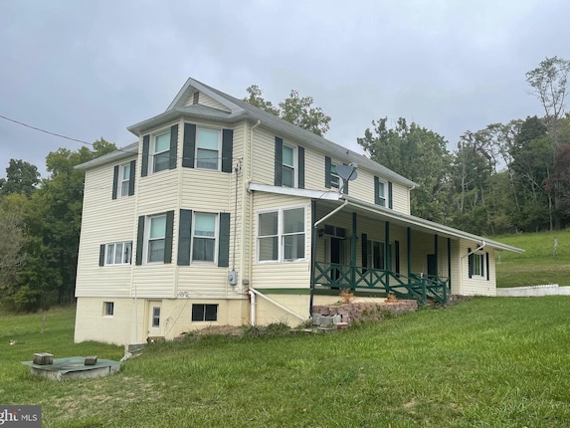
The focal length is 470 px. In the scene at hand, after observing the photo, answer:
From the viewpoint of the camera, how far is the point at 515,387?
4.80 meters

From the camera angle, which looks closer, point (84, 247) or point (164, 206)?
point (164, 206)

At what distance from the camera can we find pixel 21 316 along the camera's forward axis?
32.8 metres

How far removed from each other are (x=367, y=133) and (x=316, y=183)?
25244 mm

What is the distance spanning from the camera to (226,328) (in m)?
12.3

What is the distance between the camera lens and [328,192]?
11652 millimetres

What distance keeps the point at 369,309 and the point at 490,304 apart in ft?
18.3

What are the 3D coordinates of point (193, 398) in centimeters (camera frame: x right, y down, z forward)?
(-116, 234, 596)

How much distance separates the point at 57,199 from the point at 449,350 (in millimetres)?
35206

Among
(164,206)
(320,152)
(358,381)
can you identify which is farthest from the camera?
(320,152)

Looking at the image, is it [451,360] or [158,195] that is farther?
[158,195]

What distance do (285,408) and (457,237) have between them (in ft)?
48.3

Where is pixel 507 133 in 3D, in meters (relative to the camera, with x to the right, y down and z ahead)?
(28.81, -10.36, 60.26)

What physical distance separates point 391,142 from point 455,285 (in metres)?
18.5

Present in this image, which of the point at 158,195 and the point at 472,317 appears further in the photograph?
the point at 158,195

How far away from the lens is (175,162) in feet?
44.8

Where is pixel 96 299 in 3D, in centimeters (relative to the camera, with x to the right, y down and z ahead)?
(-667, 302, 1672)

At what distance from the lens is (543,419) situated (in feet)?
13.2

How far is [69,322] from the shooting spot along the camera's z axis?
81.7 ft

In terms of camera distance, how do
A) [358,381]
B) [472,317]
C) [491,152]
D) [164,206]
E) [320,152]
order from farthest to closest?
[491,152]
[320,152]
[164,206]
[472,317]
[358,381]

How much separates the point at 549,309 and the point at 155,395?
32.9 feet

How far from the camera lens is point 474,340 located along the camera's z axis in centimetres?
764

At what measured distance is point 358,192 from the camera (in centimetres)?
1847
